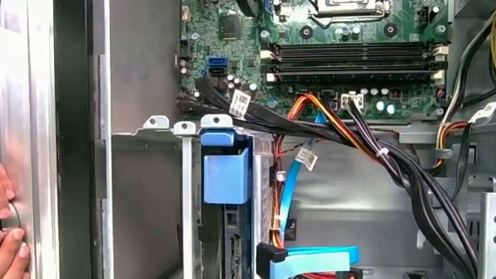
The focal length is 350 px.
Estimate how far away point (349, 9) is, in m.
0.307
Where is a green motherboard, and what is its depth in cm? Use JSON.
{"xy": [328, 50], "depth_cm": 30.8}
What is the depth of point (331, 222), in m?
0.339
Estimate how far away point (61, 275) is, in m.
0.181
